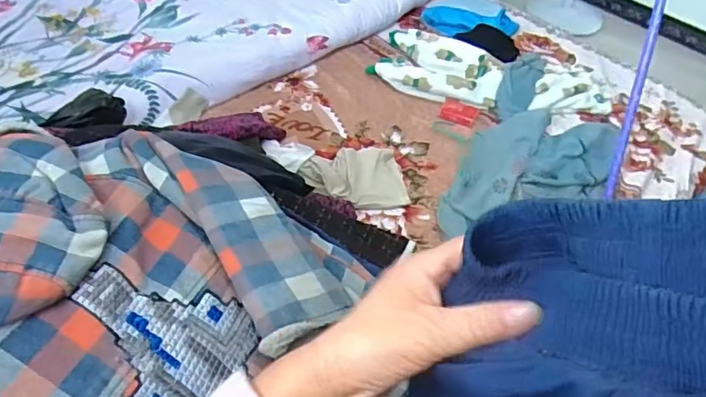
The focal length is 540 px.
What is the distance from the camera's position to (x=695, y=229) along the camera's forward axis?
0.22m

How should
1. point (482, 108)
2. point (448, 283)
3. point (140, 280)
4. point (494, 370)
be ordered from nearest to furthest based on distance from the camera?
point (494, 370)
point (448, 283)
point (140, 280)
point (482, 108)

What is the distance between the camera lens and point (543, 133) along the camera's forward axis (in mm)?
1232

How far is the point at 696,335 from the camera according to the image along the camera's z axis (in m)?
0.21

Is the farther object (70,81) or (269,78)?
(269,78)

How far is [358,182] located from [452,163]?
0.732ft

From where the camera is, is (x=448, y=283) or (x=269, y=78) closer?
(x=448, y=283)

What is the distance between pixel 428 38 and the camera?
1.42 meters

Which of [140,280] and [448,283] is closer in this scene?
[448,283]

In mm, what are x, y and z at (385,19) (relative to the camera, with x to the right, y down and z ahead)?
(87, -486, 1459)

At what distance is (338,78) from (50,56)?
66.2 cm

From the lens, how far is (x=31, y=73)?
113.2 cm

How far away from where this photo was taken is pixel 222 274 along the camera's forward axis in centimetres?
54.6

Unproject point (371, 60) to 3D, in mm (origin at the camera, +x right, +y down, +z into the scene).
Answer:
(47, -361, 1405)

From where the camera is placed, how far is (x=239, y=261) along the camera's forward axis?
1.760ft

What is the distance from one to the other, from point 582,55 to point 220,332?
1.36 metres

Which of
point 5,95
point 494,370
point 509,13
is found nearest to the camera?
point 494,370

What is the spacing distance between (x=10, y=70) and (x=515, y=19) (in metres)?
1.31

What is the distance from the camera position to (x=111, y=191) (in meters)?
0.55

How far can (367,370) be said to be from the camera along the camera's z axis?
0.29 metres

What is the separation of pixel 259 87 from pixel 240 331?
0.86 meters

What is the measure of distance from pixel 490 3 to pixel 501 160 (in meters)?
0.65

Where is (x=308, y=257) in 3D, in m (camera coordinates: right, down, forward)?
(-0.049, 0.064, 0.581)
